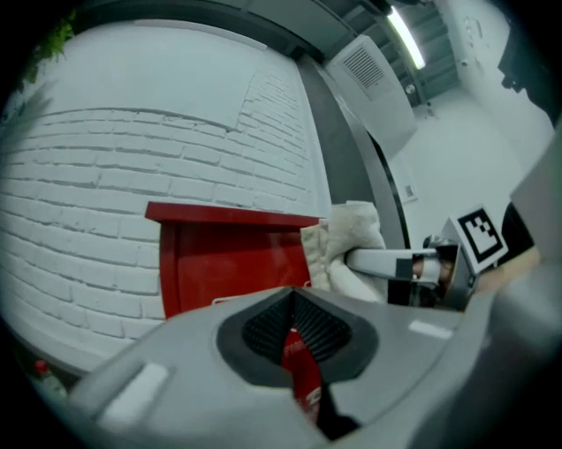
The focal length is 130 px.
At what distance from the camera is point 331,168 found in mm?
605

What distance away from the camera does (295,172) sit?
571 mm

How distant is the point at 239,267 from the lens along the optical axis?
143 mm

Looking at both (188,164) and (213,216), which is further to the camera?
(188,164)

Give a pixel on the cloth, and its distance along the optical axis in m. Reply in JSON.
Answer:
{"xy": [346, 241], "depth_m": 0.142}

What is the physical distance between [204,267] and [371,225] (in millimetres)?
188

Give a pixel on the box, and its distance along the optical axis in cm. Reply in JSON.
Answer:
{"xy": [229, 264], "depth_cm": 13.9}

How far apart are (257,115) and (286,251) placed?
2.205 feet

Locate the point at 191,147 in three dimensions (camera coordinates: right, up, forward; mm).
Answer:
(-291, 247, 348)

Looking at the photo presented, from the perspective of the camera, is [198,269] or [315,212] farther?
[315,212]

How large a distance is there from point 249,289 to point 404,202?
3.240 meters

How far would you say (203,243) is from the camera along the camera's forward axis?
0.427 ft

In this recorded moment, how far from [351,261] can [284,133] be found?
687mm

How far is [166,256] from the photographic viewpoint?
0.353 ft

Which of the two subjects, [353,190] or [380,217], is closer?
[380,217]

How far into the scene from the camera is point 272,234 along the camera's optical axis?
0.174 m

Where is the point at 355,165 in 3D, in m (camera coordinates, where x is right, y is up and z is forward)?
(0.317, 0.252, 0.491)

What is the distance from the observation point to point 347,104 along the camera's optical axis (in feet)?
2.432

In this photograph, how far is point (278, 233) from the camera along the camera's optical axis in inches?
7.05
